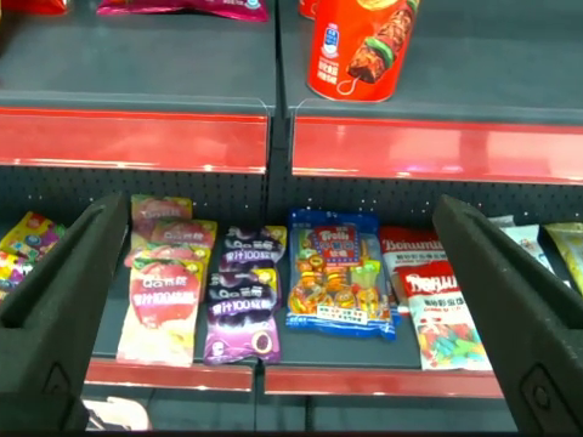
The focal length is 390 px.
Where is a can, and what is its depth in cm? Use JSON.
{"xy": [363, 28], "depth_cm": 23.6}
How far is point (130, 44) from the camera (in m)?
0.34
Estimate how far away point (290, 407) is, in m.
0.92
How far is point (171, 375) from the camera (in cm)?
56.9
